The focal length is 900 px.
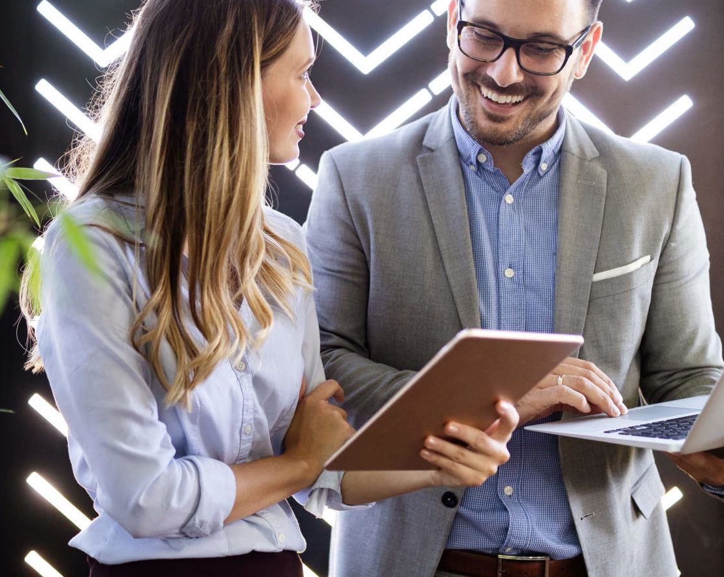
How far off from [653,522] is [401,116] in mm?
1131

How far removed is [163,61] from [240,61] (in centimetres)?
11

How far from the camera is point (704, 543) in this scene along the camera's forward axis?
2.43 meters

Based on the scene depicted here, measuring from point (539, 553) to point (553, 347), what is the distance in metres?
0.62

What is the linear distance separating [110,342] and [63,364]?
0.07 m

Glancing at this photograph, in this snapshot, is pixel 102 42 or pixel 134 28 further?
pixel 102 42

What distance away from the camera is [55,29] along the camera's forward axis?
2130 millimetres

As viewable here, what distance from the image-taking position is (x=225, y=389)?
1.26 metres

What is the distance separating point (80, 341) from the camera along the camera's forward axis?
114cm

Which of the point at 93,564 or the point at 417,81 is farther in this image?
the point at 417,81

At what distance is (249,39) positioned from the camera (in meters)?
1.32

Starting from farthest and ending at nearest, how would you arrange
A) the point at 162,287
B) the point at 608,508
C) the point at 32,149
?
the point at 32,149
the point at 608,508
the point at 162,287

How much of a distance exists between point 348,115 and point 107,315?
4.07 ft

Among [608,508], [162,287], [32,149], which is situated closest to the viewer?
[162,287]

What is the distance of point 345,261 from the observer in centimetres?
175

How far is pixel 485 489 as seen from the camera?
163 cm

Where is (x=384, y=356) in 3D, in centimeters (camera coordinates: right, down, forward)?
(4, 13, 173)

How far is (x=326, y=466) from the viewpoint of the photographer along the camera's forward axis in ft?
3.93

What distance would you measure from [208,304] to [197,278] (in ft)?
0.14

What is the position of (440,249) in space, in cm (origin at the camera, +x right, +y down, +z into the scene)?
(15, -7, 169)

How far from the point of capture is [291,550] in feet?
4.37

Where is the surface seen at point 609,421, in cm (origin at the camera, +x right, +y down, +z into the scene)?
(40, 21, 145)

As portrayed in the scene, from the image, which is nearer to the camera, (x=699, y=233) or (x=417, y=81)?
(x=699, y=233)
